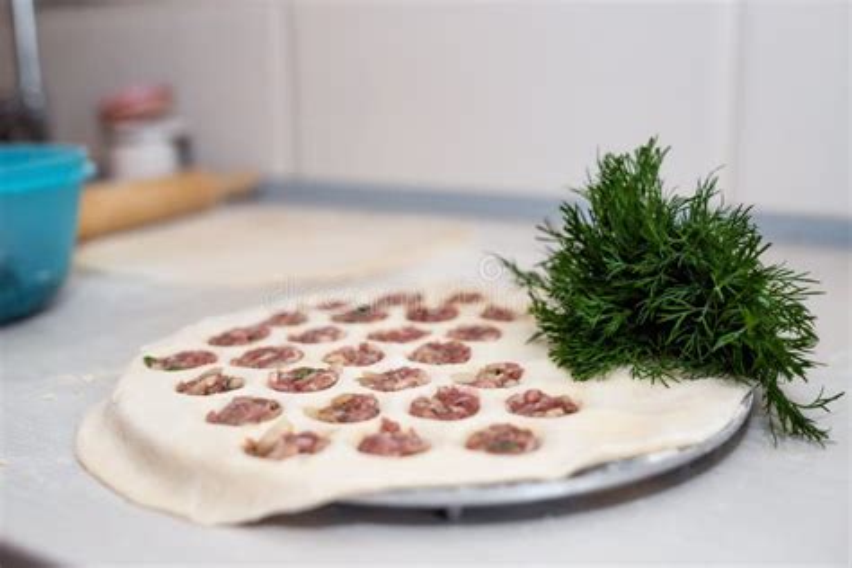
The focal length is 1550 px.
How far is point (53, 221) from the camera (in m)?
0.86
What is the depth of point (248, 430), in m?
0.63
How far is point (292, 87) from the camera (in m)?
1.26
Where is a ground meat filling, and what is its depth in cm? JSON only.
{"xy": [288, 446], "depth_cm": 60.7}
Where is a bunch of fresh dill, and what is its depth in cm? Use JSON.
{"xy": [673, 290], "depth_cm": 67.7}
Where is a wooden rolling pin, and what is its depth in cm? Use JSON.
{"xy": [155, 200], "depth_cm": 116.8}
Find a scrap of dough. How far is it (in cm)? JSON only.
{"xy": [256, 488], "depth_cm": 59.1}
